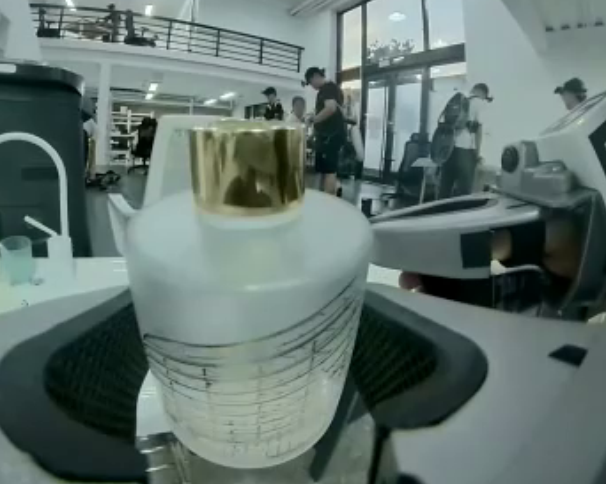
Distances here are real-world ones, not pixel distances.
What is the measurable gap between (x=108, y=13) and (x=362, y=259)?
6767 millimetres

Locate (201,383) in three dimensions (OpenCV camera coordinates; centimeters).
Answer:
(-3.1, 4.9, 8.5)

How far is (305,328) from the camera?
0.260 feet

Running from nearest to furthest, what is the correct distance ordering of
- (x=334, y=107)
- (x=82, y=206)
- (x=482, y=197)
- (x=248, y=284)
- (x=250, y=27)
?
(x=248, y=284) → (x=482, y=197) → (x=82, y=206) → (x=334, y=107) → (x=250, y=27)

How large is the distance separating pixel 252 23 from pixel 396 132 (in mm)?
4305

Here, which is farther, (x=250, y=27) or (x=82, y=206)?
(x=250, y=27)

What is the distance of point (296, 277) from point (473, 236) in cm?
11.2

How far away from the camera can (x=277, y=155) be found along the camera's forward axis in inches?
2.71

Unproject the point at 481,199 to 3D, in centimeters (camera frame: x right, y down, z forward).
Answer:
(12.6, -2.3, 17.8)

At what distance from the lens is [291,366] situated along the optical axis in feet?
0.280

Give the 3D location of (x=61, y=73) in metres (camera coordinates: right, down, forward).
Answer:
(-0.670, -0.425, 0.444)

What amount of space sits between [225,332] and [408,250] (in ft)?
0.387

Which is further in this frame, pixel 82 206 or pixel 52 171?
pixel 82 206

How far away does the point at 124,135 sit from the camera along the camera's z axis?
14.659 feet

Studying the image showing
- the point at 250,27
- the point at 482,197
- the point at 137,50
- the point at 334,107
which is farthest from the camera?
the point at 250,27

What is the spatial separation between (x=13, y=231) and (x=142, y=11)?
6331mm

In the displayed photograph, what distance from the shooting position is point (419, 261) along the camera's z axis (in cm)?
15.6

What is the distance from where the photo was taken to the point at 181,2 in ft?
12.802

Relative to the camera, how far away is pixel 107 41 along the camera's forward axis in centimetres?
345.9

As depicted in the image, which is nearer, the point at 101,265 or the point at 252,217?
the point at 252,217

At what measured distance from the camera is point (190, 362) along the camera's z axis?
80 millimetres

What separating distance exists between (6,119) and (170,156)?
511mm

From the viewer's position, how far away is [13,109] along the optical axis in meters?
0.403
